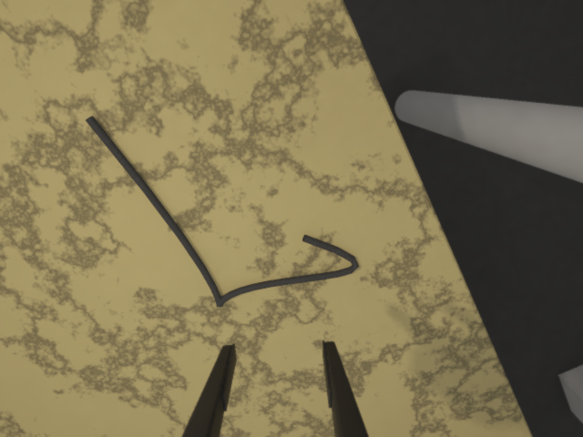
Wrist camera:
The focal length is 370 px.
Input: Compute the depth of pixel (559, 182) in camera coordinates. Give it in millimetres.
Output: 1199 mm
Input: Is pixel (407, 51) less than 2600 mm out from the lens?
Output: yes
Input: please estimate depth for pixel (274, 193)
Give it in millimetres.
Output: 297 mm
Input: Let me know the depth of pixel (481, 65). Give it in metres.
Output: 1.059 m
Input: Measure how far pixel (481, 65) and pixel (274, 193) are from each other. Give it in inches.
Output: 40.6 in
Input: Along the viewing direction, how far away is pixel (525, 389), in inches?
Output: 59.6 in
